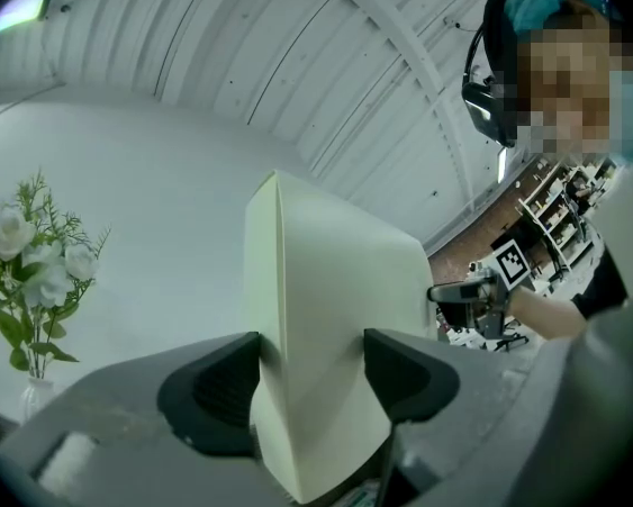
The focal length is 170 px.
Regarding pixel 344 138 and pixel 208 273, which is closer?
pixel 208 273

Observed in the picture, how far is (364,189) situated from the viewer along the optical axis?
6.913 feet

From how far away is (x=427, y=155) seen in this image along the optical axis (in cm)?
191.4

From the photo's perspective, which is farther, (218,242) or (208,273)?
(218,242)

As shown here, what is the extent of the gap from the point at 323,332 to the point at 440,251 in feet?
18.721

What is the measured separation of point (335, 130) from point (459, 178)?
2.889 meters

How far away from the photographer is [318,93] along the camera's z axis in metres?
1.031

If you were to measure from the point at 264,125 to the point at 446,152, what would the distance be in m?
2.574

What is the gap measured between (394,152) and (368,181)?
0.479m

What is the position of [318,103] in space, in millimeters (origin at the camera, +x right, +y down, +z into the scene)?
(29, -1225, 1103)

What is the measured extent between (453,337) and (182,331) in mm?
2765

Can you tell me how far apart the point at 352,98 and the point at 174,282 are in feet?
5.713

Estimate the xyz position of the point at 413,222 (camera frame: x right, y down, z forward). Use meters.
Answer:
(2.048, -0.653, 3.286)

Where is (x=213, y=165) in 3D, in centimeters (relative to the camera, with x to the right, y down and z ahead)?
(-38.1, -32.4, 51.8)

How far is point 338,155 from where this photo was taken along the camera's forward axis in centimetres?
158.2

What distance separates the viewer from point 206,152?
1.781 ft

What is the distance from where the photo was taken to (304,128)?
124.7 centimetres

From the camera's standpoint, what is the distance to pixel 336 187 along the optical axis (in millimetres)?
1926

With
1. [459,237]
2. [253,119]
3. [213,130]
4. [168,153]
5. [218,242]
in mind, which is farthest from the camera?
[459,237]

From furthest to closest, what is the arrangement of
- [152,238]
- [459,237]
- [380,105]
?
[459,237] → [380,105] → [152,238]

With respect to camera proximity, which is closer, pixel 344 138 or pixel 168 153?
pixel 168 153

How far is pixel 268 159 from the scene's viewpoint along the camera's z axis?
0.828 metres

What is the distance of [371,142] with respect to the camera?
154.9cm
